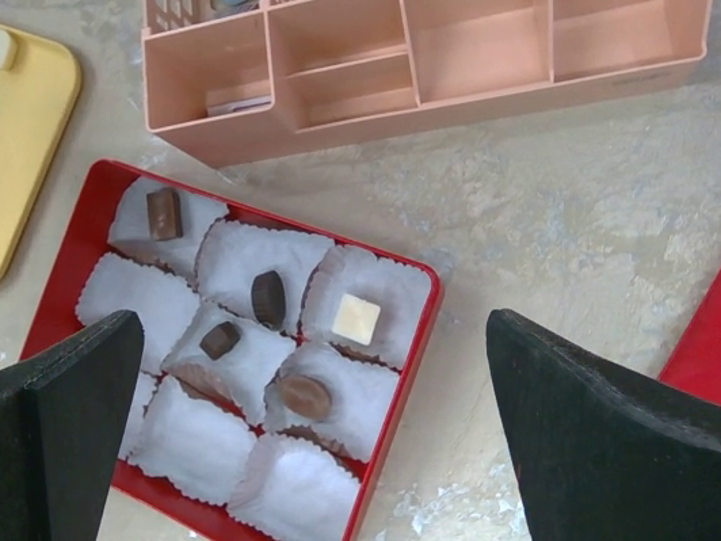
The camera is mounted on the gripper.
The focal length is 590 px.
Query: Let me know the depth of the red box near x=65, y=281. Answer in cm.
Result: 40.1 centimetres
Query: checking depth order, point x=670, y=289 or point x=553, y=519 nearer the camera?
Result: point x=553, y=519
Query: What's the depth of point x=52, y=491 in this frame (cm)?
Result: 9.6 centimetres
